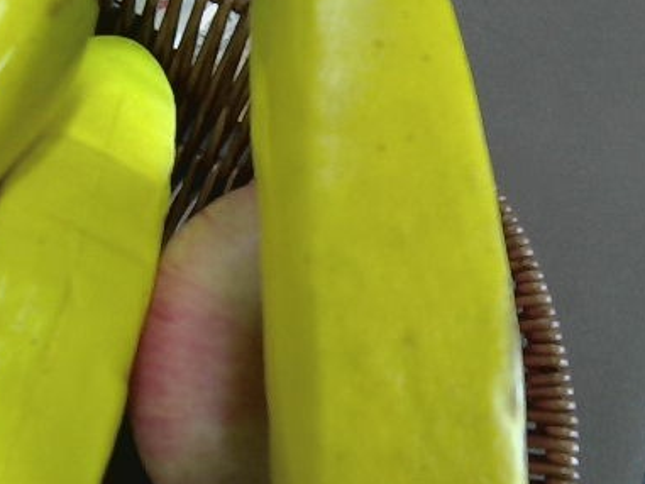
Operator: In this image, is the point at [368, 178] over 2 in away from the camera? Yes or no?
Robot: yes
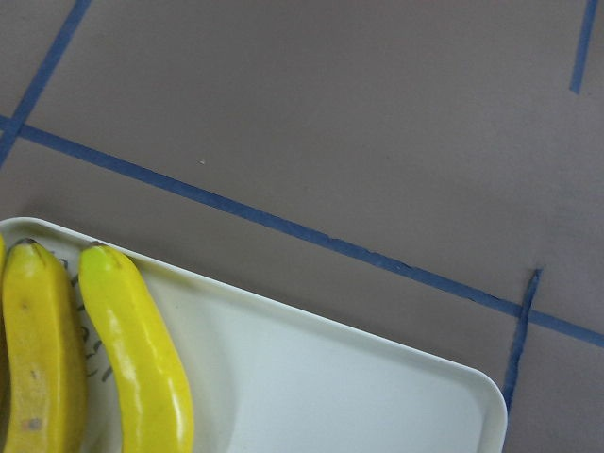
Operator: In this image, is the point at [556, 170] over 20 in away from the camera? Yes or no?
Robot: no
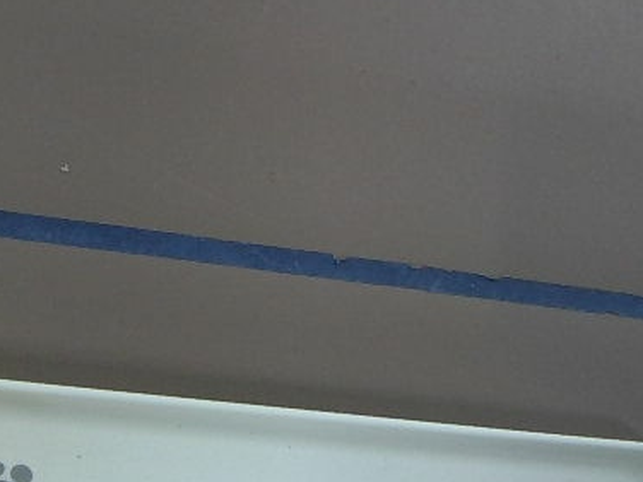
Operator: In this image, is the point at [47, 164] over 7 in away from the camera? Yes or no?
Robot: yes
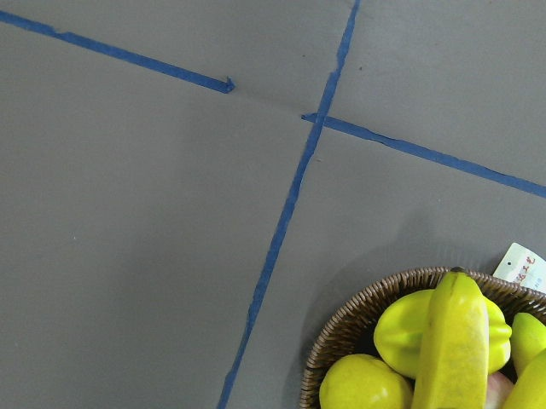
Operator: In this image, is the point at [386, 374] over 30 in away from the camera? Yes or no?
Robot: no
